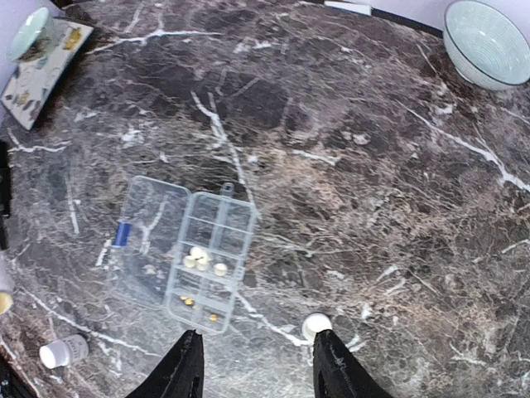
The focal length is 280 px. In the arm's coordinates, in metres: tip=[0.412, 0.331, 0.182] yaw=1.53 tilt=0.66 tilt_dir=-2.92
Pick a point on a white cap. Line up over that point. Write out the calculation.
White cap: pixel (317, 322)
Spot straight below the gripper: (294, 288)
Error right in the picture ≈ 0.021 m
Error up in the picture ≈ -0.033 m
Picture right, in the arm's axes = (cos(yaw), sin(yaw)) = (cos(1.53), sin(1.53)) = (0.041, 0.999)
Picture up, in the arm's axes = (-sin(yaw), cos(yaw)) = (-0.999, 0.041)
Move = error right × picture right + error up × picture up = 0.021 × (0.041, 0.999) + (-0.033) × (-0.999, 0.041) = (0.034, 0.020) m
Target = tip + move = (0.412, 0.331) + (0.034, 0.020) = (0.446, 0.351) m
Distance to move = √(0.034² + 0.020²) = 0.039 m
Lined up before moving (within 0.02 m)? 0.039 ≥ 0.02, so no
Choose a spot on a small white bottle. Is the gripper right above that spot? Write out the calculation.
Small white bottle: pixel (65, 351)
Spot straight below the gripper: (294, 288)
Error right in the picture ≈ -0.260 m
Error up in the picture ≈ -0.096 m
Picture right, in the arm's axes = (cos(yaw), sin(yaw)) = (cos(1.53), sin(1.53)) = (0.041, 0.999)
Picture up, in the arm's axes = (-sin(yaw), cos(yaw)) = (-0.999, 0.041)
Move = error right × picture right + error up × picture up = -0.260 × (0.041, 0.999) + (-0.096) × (-0.999, 0.041) = (0.085, -0.264) m
Target = tip + move = (0.412, 0.331) + (0.085, -0.264) = (0.497, 0.067) m
Distance to move = √(0.085² + (-0.264)²) = 0.277 m
Lined up (within 0.02 m)? 0.277 ≥ 0.02, so no
